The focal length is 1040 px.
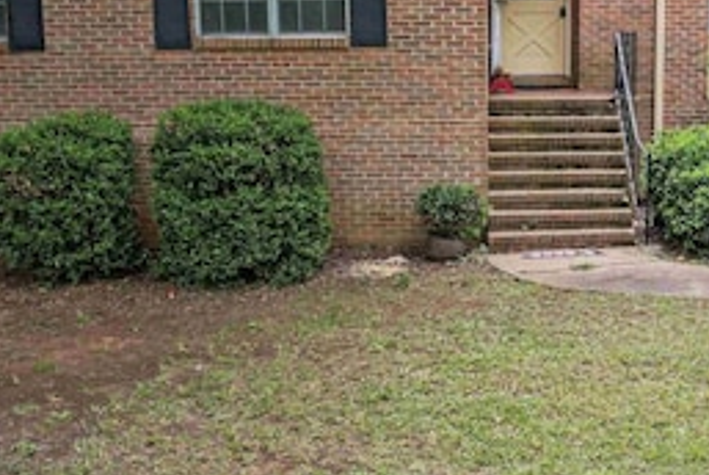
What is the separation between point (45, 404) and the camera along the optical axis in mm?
5908

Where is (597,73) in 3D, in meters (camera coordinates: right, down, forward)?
(2.70, -1.83, 11.34)

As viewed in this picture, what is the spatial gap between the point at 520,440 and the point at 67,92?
629 centimetres

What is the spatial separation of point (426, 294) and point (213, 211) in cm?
178

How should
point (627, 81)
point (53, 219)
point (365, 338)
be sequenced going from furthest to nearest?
point (627, 81)
point (53, 219)
point (365, 338)

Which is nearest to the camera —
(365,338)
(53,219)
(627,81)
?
(365,338)

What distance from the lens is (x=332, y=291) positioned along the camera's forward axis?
8.17 metres

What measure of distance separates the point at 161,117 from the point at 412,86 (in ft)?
7.01

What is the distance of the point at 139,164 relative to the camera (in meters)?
9.60

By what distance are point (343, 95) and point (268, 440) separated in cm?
478

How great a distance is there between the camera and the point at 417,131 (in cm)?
934

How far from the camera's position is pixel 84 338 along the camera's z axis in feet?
23.8

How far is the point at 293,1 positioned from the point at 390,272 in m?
2.58

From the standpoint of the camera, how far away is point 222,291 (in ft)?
27.4

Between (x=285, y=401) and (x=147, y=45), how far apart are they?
4.89 m

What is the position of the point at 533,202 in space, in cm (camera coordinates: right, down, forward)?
(168, -32, 961)

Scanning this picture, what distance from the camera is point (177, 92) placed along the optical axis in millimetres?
9584

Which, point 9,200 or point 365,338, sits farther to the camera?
point 9,200

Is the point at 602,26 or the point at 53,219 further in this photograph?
the point at 602,26

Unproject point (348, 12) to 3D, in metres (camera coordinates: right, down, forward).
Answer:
(-0.03, -1.97, 9.24)

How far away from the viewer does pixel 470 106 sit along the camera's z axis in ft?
30.3

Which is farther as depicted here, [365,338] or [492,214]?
[492,214]

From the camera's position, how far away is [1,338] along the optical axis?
24.1ft
